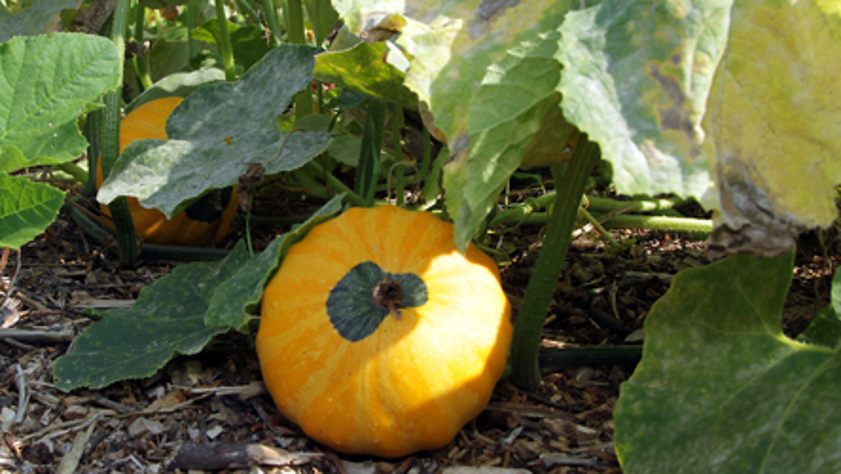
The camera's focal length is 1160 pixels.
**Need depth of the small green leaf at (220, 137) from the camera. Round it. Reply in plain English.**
Relative to the camera, the small green leaf at (220, 137) sits at a depth of 35 in.

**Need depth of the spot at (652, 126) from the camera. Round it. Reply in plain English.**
Relative to the camera, the spot at (652, 126) sits at a depth of 24 in.

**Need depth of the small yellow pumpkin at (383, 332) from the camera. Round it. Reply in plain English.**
Relative to the camera, the small yellow pumpkin at (383, 332) sits at a depth of 29 in.

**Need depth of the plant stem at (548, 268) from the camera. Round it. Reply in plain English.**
Relative to the camera, the plant stem at (548, 268) sits at a depth of 29 in.

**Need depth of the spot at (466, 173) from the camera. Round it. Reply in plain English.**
Relative to the camera, the spot at (466, 173) sits at a depth of 26 in.

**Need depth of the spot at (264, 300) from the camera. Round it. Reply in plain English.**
Relative to the camera, the spot at (264, 300) sits at a depth of 31 in.

